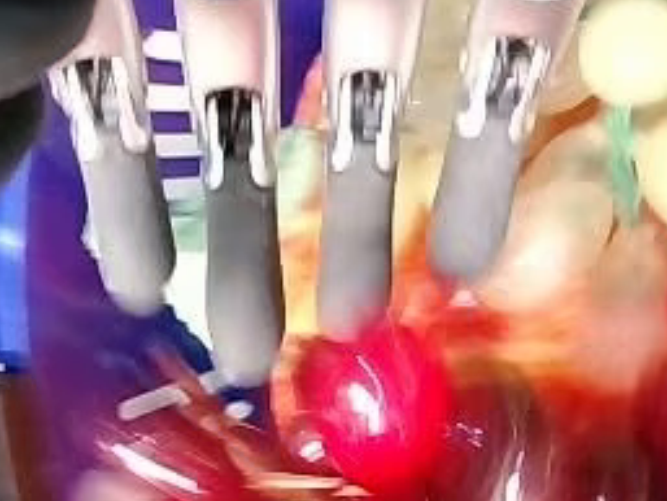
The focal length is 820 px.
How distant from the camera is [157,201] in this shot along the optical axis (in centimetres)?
13.1

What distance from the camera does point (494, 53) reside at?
0.393 ft

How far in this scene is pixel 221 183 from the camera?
123mm

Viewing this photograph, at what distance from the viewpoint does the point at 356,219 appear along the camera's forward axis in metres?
0.127

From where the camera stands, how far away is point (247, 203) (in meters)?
0.125

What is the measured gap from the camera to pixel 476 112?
12.0 cm

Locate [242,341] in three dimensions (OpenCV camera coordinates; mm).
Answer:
(-14, 14, 122)

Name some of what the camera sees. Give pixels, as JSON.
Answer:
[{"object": "red grapes", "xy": [375, 414]}]

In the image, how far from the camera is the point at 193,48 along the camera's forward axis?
120 millimetres

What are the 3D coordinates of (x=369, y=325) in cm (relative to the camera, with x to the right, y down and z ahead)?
(0.6, 1.3, 14.6)

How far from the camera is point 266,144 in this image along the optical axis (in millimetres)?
127
